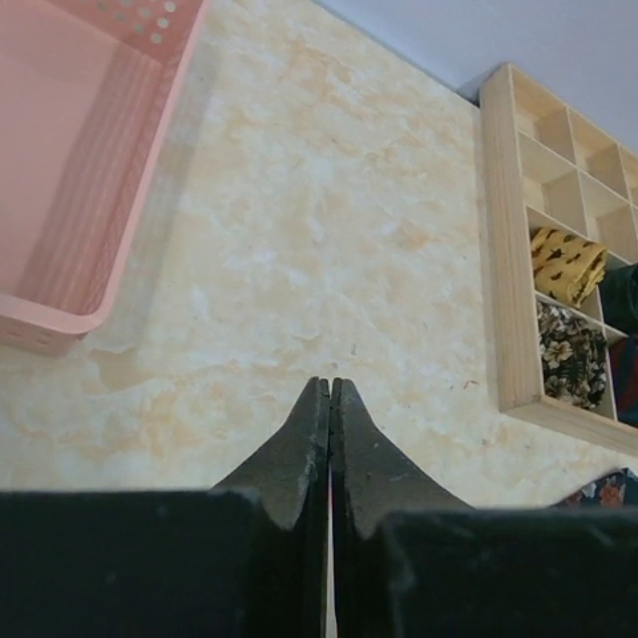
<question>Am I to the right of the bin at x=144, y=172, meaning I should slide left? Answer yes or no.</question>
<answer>yes</answer>
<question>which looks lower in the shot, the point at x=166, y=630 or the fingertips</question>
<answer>The point at x=166, y=630 is lower in the shot.</answer>
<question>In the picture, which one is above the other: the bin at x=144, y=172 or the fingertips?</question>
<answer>In the picture, the bin at x=144, y=172 is above the fingertips.</answer>
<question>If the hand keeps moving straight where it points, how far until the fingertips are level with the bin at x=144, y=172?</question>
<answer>Ignoring sideways offset, the bin at x=144, y=172 is ahead of the fingertips along the gripper's pointing direction by 0.195 meters.</answer>
